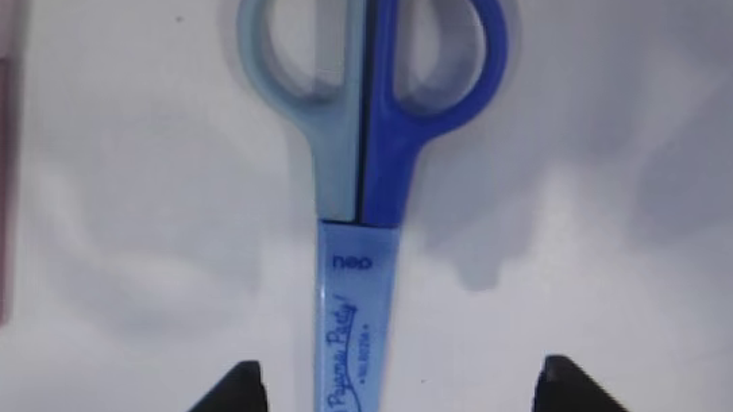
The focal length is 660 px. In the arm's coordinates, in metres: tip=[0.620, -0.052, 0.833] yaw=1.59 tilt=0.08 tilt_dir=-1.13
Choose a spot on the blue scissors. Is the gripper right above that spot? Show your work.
Blue scissors: pixel (365, 168)
Going straight down, the gripper lands at: (404, 278)
Offset right in the image ~ -0.009 m
Offset up in the image ~ 0.027 m
Image right, in the arm's axes = (cos(yaw), sin(yaw)) = (cos(1.59), sin(1.59)) = (-0.019, 1.000)
Image up, in the arm's axes = (-sin(yaw), cos(yaw)) = (-1.000, -0.019)
Move = offset right * image right + offset up * image up = -0.009 * (-0.019, 1.000) + 0.027 * (-1.000, -0.019) = (-0.027, -0.010) m
Target = tip + move = (0.620, -0.052) + (-0.027, -0.010) = (0.593, -0.062) m
Length of the move = sqrt((-0.027)**2 + (-0.010)**2) = 0.029 m
Lined up (within 0.02 m)? 0.029 >= 0.02, so no
